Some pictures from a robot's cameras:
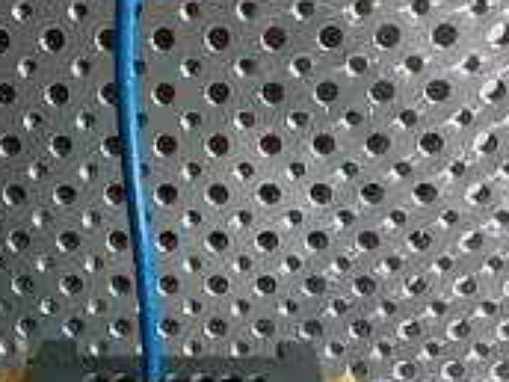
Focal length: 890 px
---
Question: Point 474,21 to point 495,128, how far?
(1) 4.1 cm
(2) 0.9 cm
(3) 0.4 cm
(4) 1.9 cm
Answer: (1) 4.1 cm

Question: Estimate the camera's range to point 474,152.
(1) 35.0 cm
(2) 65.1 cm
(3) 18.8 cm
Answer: (1) 35.0 cm

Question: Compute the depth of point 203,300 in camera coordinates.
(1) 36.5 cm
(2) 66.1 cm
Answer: (1) 36.5 cm

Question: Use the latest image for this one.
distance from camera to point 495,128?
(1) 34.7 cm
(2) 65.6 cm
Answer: (1) 34.7 cm

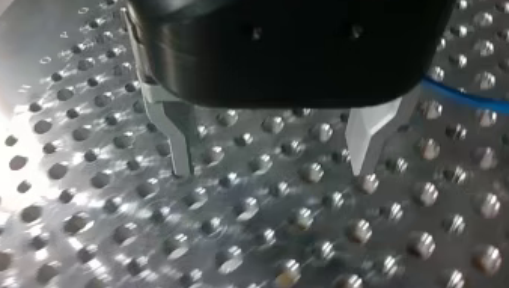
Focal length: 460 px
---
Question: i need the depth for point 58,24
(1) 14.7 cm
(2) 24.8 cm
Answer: (2) 24.8 cm

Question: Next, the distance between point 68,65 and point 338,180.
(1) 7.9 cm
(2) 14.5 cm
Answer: (2) 14.5 cm

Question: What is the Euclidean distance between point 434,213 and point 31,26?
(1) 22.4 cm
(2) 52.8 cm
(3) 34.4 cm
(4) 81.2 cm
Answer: (1) 22.4 cm

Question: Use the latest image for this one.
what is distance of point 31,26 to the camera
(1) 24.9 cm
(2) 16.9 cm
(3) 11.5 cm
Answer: (1) 24.9 cm

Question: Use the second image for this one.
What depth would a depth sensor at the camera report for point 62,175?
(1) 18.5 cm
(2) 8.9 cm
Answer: (1) 18.5 cm

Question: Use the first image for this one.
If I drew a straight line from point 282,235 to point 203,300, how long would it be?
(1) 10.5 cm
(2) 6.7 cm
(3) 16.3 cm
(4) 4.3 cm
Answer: (4) 4.3 cm

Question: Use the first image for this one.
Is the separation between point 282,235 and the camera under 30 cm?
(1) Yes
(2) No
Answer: (2) No

